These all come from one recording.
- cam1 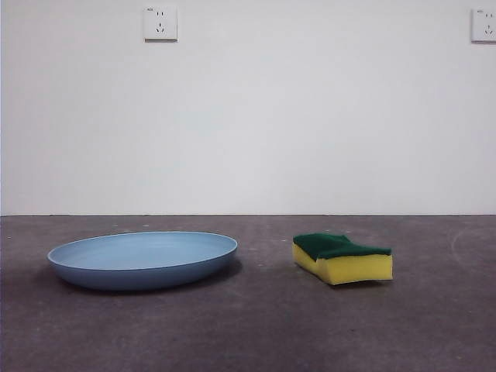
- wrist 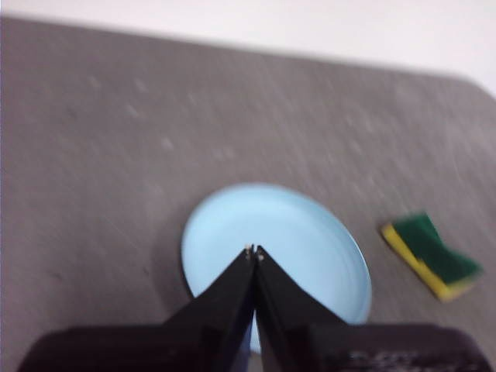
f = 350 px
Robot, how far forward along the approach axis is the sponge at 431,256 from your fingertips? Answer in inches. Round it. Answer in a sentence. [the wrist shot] In the gripper's forward direction, the gap from the tips to the sponge at 431,256 measures 11 in.
